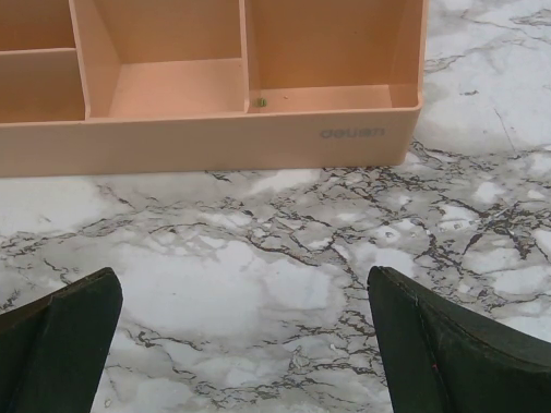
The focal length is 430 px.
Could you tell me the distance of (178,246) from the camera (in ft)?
0.709

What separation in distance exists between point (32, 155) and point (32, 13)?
0.242 feet

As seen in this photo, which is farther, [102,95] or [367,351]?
[102,95]

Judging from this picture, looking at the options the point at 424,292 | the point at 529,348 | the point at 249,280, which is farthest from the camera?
the point at 249,280

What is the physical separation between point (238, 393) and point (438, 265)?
0.109 metres

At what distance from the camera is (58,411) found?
0.100 m

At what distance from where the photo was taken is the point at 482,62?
27.5 centimetres

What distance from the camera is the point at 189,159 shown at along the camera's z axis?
0.232m

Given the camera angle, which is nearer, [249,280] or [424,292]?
[424,292]

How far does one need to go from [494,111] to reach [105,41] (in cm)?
22.3

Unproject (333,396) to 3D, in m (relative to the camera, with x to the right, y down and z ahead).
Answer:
(0.024, 0.079, 0.174)

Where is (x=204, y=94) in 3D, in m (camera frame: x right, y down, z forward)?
(-0.040, -0.062, 0.239)

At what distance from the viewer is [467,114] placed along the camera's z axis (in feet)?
0.827

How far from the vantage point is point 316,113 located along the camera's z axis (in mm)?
202

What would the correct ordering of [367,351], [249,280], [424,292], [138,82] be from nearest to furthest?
[424,292], [367,351], [249,280], [138,82]

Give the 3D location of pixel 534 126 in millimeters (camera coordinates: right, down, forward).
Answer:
(146, -45, 245)

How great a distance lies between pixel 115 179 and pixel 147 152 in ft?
0.102

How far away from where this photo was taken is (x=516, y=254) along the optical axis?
0.668 feet

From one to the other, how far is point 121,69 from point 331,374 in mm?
203

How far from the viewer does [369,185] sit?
0.753 ft

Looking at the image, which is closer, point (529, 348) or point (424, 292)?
point (529, 348)

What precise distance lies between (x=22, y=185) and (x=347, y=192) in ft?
0.610

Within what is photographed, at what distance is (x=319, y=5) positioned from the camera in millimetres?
222
